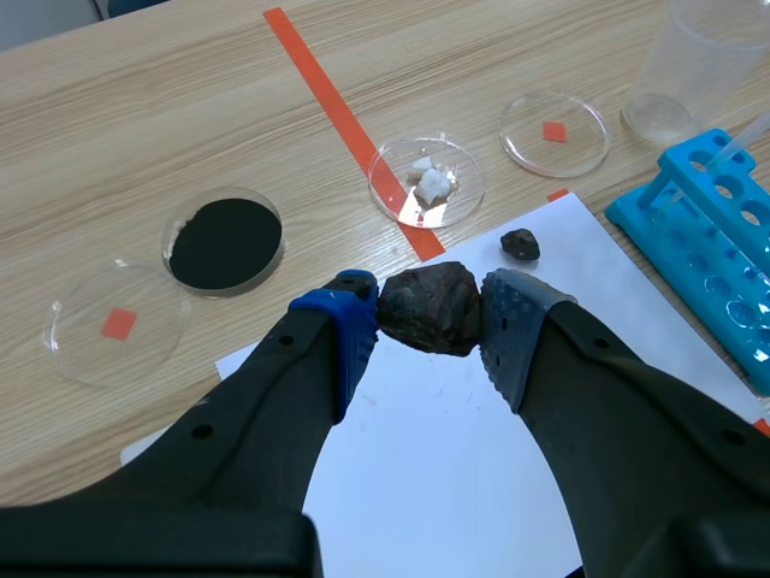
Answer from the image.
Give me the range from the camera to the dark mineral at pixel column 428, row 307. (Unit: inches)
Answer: 5.3 inches.
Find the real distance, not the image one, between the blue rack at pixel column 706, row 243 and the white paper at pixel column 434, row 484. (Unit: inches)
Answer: 9.9 inches.
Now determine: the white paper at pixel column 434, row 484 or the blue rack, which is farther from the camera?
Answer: The blue rack.
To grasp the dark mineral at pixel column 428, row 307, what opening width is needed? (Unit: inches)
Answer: 1.2 inches.
